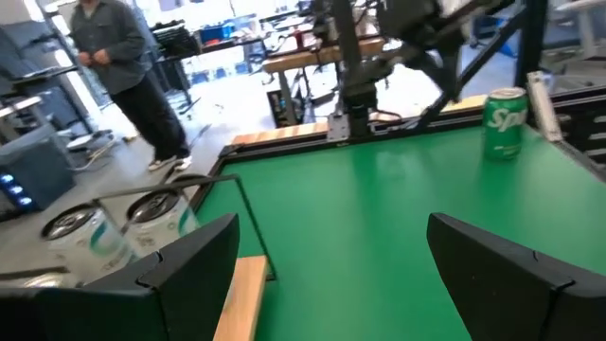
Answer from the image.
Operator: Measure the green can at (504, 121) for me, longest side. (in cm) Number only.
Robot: 13.1
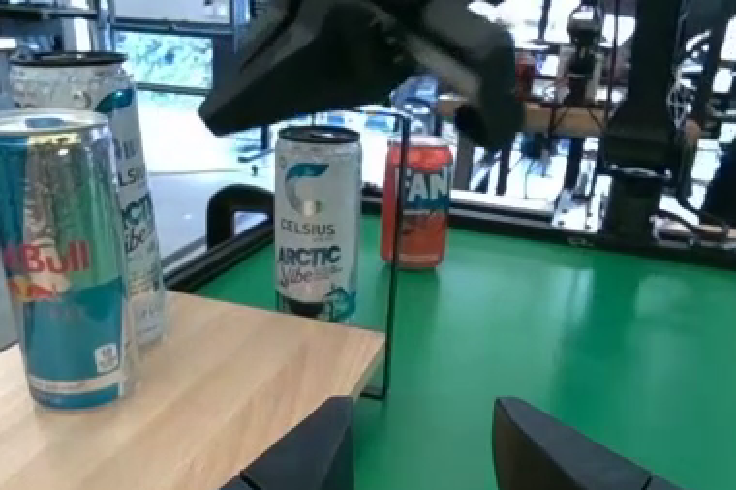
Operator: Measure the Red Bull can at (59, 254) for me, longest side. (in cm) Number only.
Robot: 14.2
